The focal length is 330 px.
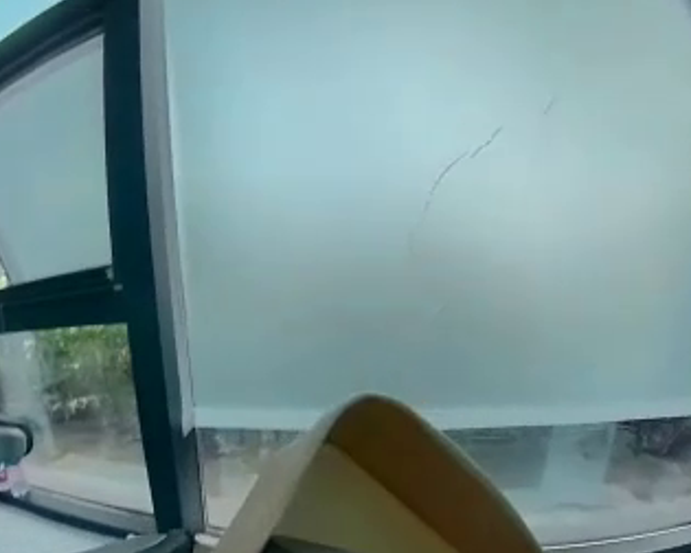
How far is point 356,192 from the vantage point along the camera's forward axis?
681mm

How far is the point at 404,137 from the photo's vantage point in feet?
2.271

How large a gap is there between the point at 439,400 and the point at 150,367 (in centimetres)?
58.9

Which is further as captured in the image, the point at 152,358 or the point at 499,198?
the point at 499,198

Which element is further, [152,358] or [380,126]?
[380,126]

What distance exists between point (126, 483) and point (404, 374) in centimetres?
78.5

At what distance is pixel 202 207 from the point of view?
665mm

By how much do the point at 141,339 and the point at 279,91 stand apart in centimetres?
58.6

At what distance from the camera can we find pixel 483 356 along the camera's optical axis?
0.680 m

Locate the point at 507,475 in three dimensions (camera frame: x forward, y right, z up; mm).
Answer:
(698, 406, -417)

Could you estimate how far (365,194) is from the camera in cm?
68.2

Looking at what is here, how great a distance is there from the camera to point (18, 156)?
64.5 centimetres

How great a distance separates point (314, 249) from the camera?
672 mm

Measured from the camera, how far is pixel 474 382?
2.218 ft

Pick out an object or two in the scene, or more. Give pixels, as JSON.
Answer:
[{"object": "container", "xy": [387, 488]}]

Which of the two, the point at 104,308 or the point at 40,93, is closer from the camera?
the point at 104,308

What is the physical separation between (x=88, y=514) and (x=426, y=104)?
129.3 cm

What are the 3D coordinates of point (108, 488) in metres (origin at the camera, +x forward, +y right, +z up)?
(0.632, -0.637, -0.587)
